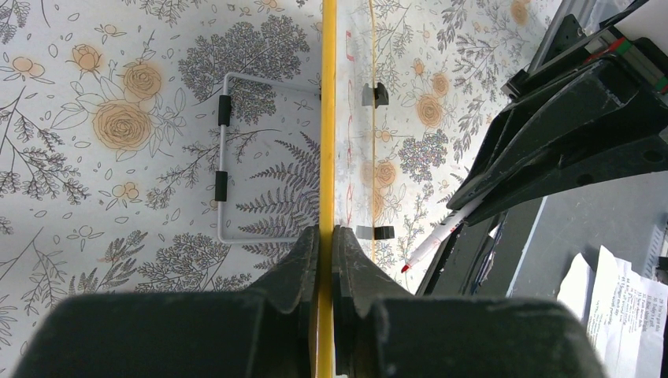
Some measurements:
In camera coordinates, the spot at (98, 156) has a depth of 26cm.
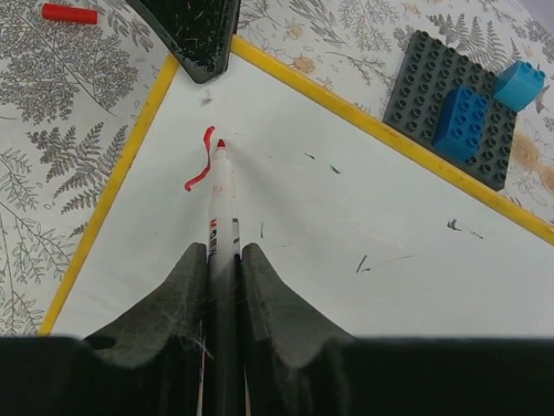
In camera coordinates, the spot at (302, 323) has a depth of 9cm.
